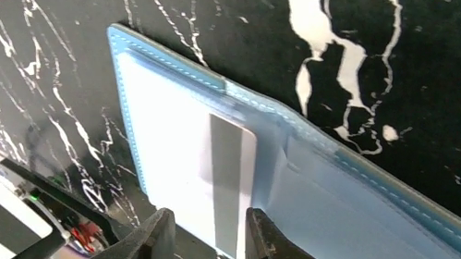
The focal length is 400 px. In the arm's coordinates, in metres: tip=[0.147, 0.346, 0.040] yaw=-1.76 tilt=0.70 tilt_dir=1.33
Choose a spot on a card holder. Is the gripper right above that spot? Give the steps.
Card holder: at (348, 213)
Going straight down, the gripper lands at: (231, 192)
Error right in the picture ~ 0.044 m
Error up in the picture ~ 0.023 m (measured parallel to the ground, though from here the point appears below the landing spot)
Picture right, in the arm's axes = (cos(yaw), sin(yaw)) = (cos(-1.76), sin(-1.76)) = (-0.188, -0.982)
Picture up, in the arm's axes = (-sin(yaw), cos(yaw)) = (0.982, -0.188)
Move = error right * picture right + error up * picture up = 0.044 * (-0.188, -0.982) + 0.023 * (0.982, -0.188) = (0.014, -0.048) m
Target = tip + move = (0.147, 0.346) + (0.014, -0.048) = (0.161, 0.298) m
Distance to move = sqrt(0.014**2 + (-0.048)**2) = 0.050 m
Lined up (within 0.02 m)? 0.050 >= 0.02, so no
